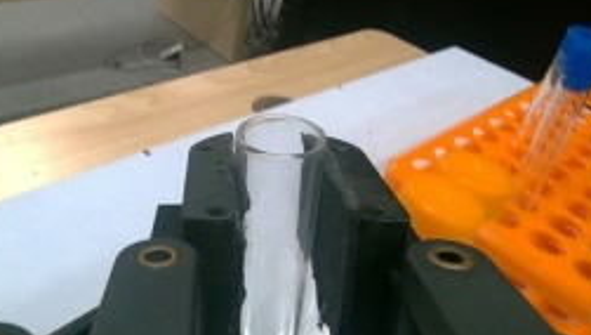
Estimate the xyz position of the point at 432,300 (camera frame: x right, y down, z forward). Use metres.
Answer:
(0.017, 0.017, 0.067)

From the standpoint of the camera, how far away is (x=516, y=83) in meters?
0.532

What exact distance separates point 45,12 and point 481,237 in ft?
7.353

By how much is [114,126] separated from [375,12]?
1.143 meters

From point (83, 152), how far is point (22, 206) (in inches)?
3.43

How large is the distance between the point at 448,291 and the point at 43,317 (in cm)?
20.9

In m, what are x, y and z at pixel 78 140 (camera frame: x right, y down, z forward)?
(-0.159, -0.020, 0.358)

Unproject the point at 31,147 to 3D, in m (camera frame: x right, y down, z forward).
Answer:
(-0.187, -0.014, 0.340)

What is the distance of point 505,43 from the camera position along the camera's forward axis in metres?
1.188

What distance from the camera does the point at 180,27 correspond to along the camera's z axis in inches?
84.23

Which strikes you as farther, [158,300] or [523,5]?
[523,5]

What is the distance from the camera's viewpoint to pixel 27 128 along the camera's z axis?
1.171ft

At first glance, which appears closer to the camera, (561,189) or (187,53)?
(561,189)

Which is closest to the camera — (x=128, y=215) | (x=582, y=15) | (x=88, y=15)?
(x=128, y=215)

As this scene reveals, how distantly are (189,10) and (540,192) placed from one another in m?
1.972

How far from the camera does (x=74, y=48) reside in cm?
185.0

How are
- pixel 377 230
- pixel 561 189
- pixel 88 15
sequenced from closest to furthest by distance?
pixel 377 230, pixel 561 189, pixel 88 15

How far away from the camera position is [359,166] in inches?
3.90

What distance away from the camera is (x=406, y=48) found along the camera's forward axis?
617 mm

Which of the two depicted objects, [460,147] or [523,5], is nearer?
[460,147]

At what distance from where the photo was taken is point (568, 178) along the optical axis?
0.322 metres

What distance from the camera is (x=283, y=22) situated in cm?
151.6

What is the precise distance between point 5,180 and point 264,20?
5.364ft
